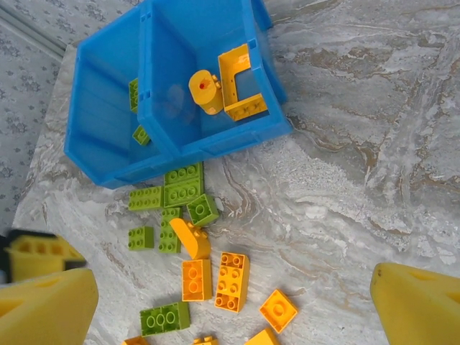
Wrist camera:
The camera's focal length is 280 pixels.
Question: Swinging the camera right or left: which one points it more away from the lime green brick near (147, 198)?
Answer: right

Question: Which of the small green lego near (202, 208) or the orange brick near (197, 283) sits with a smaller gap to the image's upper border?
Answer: the small green lego

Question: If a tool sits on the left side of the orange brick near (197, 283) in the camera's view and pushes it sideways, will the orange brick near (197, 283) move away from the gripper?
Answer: no

